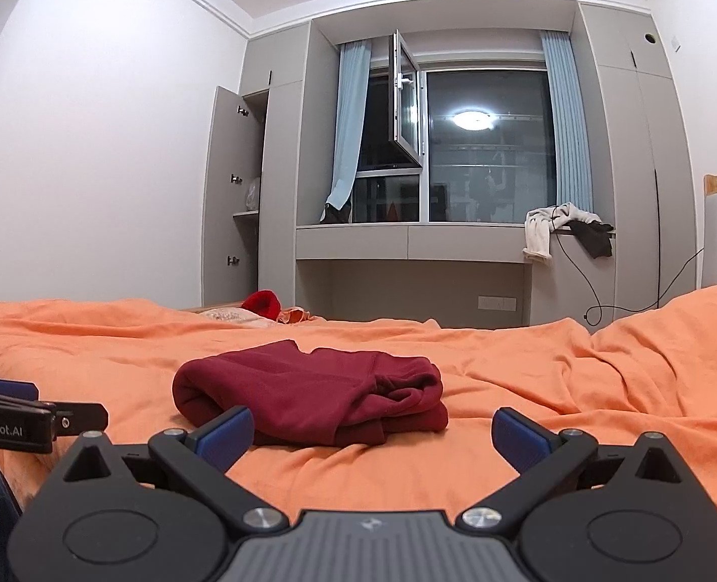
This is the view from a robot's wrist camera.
Operator: What depth does the camera see the spot at pixel (160, 249) at? (Unit: cm) Just the number.
Robot: 196
Operator: Depth to the spot at pixel (226, 48), please. (Unit: cm) Just the number.
Robot: 224
Operator: What distance is there between the spot at pixel (226, 48) and the spot at pixel (524, 198)? (Unit: cm) Just the number.
Robot: 253
Operator: Could you estimate how far the spot at pixel (258, 469) is from the camera? (Unit: cm) Just the number.
Robot: 23
Operator: How far is the spot at pixel (517, 354) from where the picture was taken? (Unit: cm) Just the number.
Robot: 61
Operator: What's the depth of the spot at pixel (337, 368) in this frame? (Unit: cm) Just the number.
Robot: 48
Operator: Could you estimate how far the spot at pixel (359, 150) is from the camera? (Unit: cm) Just the number.
Robot: 255
Operator: Please tell me the depth of the spot at pixel (524, 198) as seen from the camera. (Unit: cm) Just the number.
Robot: 257
